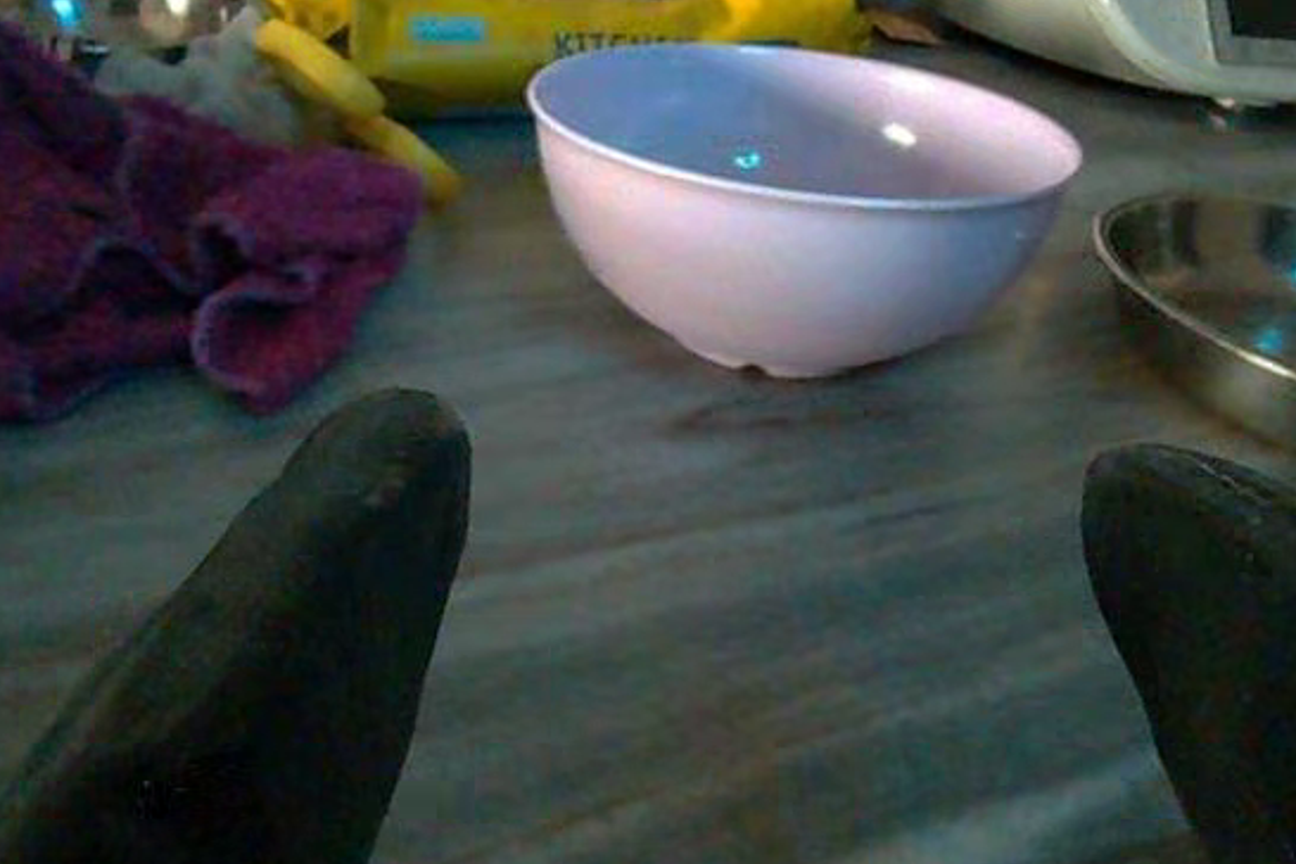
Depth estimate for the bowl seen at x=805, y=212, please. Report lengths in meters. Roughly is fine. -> 0.19
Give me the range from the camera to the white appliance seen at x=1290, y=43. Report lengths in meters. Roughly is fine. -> 0.55
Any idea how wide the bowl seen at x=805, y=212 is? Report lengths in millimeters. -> 113
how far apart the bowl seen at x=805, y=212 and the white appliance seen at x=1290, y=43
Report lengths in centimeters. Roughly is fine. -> 52
